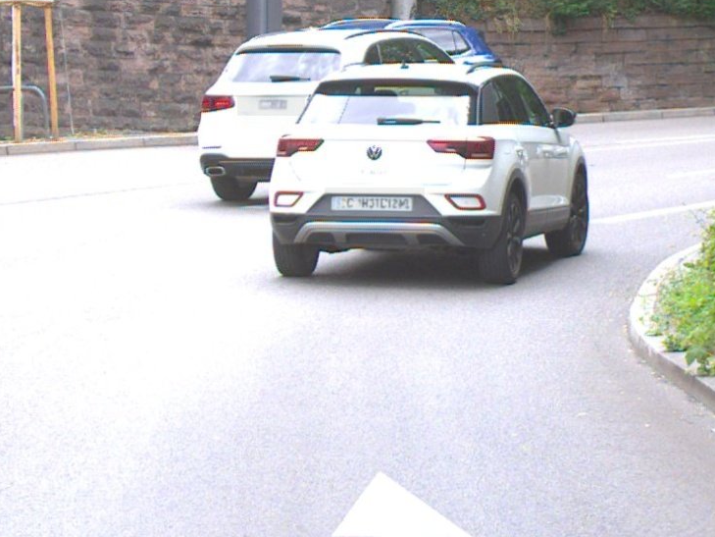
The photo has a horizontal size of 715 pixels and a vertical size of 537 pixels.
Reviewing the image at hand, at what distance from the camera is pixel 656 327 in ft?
69.7

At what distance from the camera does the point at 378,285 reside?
24.1m

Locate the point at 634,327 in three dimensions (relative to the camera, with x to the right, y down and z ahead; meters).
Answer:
(1.75, 0.37, 21.32)

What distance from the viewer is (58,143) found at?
131 ft

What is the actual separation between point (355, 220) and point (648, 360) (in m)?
4.51

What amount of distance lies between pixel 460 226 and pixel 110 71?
23.4m

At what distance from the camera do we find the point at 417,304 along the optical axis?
22.9 metres

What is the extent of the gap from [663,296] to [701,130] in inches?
825

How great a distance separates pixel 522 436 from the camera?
15264 millimetres

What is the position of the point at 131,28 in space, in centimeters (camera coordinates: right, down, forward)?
(-315, -333, 4688)

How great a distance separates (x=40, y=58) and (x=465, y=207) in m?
20.1

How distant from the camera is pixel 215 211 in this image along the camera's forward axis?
101 feet

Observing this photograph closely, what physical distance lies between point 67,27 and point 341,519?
3414cm

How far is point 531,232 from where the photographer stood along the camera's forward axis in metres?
24.1

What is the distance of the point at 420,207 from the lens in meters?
23.5

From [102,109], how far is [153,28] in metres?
1.65

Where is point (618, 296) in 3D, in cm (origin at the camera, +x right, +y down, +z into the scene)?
(183, 20, 2361)

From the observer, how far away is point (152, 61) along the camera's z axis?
4702 cm
